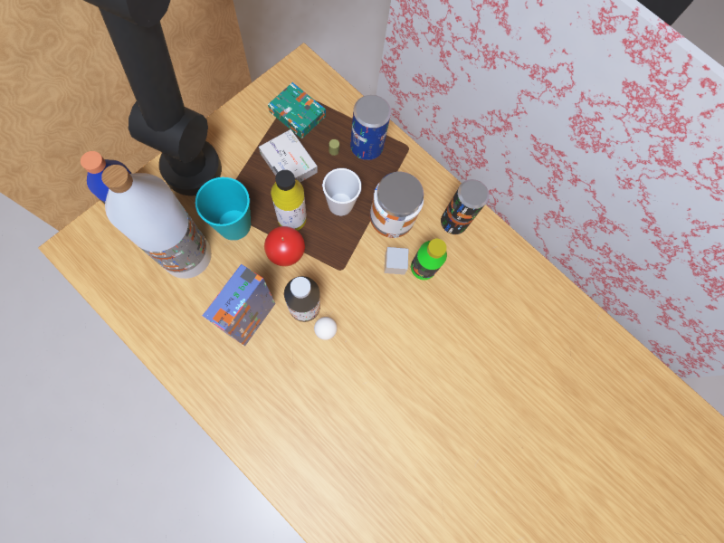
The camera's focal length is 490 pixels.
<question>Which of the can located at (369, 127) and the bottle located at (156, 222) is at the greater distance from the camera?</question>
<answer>The can</answer>
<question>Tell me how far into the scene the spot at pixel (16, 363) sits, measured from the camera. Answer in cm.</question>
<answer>155.0 centimeters</answer>
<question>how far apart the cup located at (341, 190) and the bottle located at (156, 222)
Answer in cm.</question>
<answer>37.0 centimeters</answer>
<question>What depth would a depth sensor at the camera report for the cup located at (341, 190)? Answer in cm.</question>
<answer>91.4 centimeters</answer>
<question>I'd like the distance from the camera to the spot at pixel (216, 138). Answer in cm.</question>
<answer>94.4 centimeters</answer>
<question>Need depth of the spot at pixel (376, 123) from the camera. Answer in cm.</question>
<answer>83.6 centimeters</answer>
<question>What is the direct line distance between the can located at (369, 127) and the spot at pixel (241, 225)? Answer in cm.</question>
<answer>27.8 centimeters</answer>
